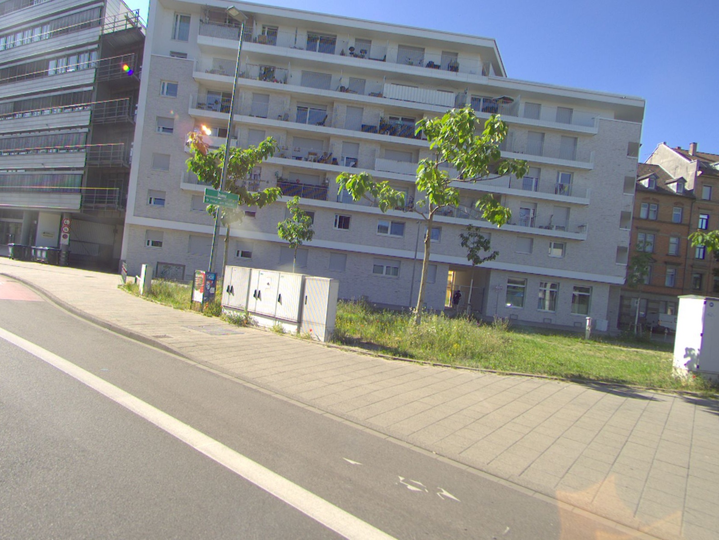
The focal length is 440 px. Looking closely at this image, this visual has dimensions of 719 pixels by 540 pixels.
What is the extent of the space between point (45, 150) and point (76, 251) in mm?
9044

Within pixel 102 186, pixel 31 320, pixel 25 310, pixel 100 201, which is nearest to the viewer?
pixel 31 320

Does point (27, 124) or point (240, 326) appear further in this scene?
point (27, 124)

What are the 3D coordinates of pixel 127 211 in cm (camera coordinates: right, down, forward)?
(-1788, -435, 3354)

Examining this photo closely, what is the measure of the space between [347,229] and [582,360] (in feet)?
87.7

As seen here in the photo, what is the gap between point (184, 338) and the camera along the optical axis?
8.56 m

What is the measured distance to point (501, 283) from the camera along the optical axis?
120 feet

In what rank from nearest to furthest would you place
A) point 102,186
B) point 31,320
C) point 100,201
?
point 31,320, point 100,201, point 102,186

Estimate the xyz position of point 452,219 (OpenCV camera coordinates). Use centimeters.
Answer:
(726, -376, 3530)

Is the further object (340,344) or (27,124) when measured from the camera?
(27,124)

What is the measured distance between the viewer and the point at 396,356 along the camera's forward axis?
9015 millimetres

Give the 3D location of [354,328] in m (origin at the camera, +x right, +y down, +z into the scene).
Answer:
(-0.15, 1.59, 12.49)

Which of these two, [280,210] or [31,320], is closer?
[31,320]

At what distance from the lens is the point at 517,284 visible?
40189mm

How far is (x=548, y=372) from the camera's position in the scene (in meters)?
9.29

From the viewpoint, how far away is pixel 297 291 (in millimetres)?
10311

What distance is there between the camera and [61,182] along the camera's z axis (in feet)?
118

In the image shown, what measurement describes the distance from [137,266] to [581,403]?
34311 mm

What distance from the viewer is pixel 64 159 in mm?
35759

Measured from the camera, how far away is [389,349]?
934 centimetres

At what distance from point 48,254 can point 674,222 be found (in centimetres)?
6542

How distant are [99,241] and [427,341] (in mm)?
42038

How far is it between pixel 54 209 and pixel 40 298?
2725 cm
